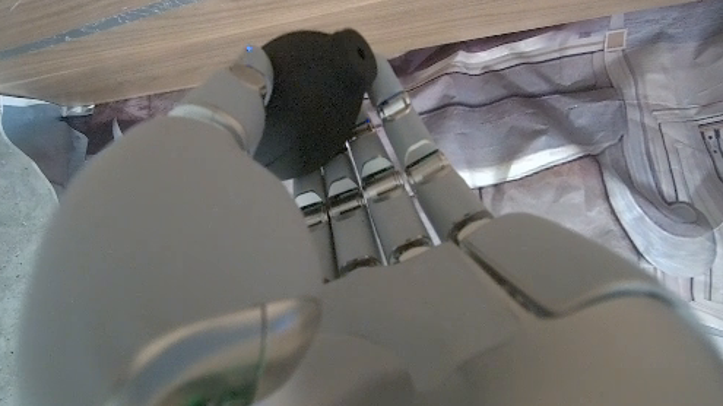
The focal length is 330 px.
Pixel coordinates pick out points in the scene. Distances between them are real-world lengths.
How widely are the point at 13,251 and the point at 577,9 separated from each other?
1084 mm

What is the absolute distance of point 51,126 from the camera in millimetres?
701

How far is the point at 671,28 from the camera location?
468 millimetres

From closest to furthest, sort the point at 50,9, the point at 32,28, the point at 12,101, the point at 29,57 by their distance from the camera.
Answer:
the point at 50,9 → the point at 32,28 → the point at 29,57 → the point at 12,101

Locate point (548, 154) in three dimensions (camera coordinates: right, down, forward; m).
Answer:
(0.263, -0.065, 0.484)

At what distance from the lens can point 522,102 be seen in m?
0.504

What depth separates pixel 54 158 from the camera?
679 millimetres

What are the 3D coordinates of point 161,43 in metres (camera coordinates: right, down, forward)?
(-0.278, -0.204, 0.430)

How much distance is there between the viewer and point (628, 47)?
0.473 m

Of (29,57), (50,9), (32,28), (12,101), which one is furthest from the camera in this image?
(12,101)

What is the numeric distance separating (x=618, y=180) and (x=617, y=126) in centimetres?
6.7

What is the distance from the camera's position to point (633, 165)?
0.456m

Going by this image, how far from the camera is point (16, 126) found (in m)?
0.641

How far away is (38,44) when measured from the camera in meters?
0.406

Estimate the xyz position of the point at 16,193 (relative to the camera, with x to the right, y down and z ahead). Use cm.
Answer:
(-73.8, -1.9, 64.7)

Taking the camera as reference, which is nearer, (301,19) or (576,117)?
(301,19)

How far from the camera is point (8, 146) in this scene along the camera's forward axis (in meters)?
0.630

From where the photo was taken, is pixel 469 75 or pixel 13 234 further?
pixel 13 234

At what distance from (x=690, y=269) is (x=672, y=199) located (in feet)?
0.264

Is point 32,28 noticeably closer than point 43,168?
Yes

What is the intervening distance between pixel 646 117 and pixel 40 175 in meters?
1.079

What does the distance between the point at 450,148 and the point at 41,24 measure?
547 millimetres

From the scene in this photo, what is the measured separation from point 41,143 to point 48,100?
0.090 m
